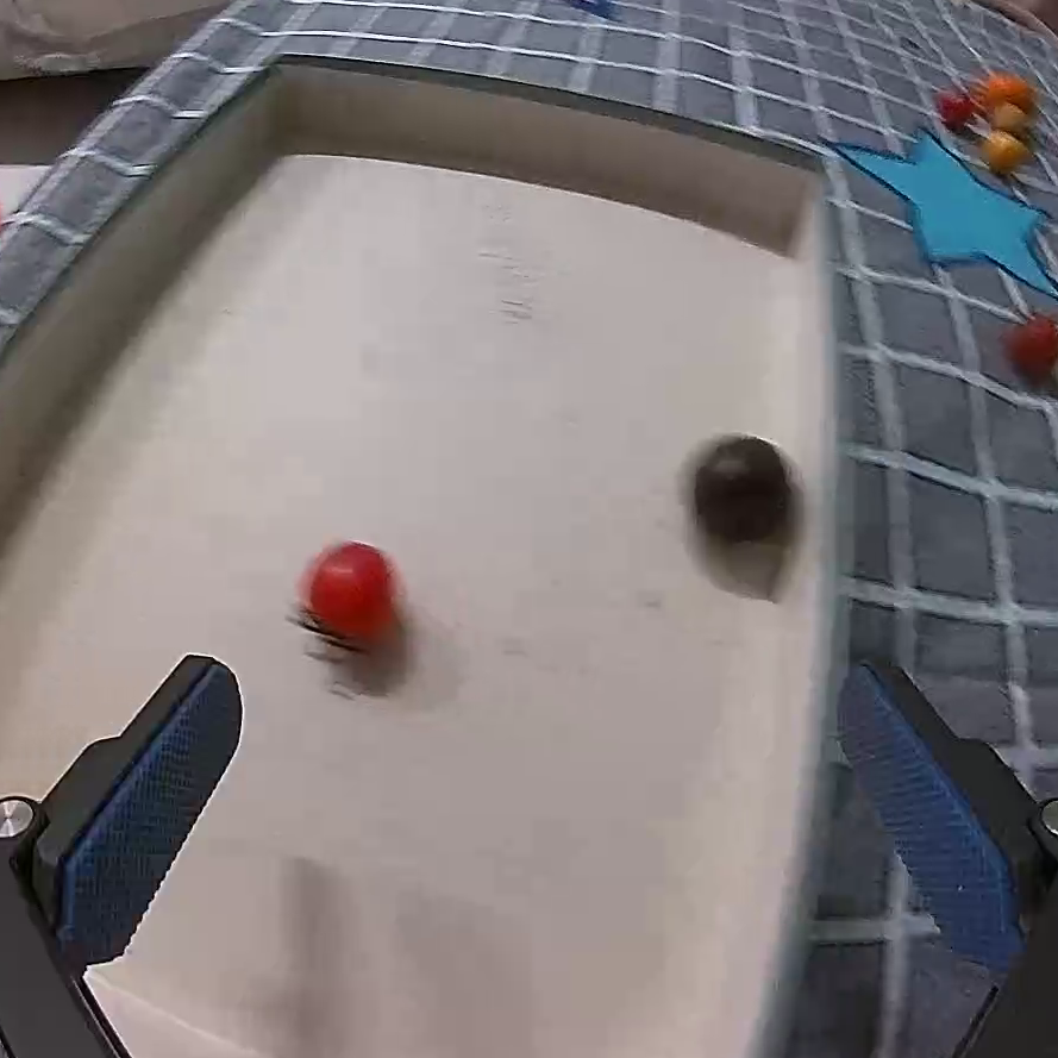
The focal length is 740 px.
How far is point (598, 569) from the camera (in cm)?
17.0
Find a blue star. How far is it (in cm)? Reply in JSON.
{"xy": [964, 220], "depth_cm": 27.9}
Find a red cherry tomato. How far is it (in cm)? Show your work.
Location: (350, 581)
Opposite edges: (350, 543), (350, 642)
Apparent size = 642 - 543 = 99 px
Real size ≈ 2.0 cm
Distance from the camera = focal length · real size / apparent size = 740 · 2.0 / 99 = 14.9 cm
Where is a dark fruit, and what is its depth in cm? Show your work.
Location: (740, 483)
Opposite edges: (742, 436), (742, 542)
Apparent size = 542 - 436 = 106 px
Real size ≈ 2.5 cm
Distance from the camera = focal length · real size / apparent size = 740 · 2.5 / 106 = 17.5 cm
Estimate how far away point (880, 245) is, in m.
0.257
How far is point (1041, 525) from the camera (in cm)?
19.2
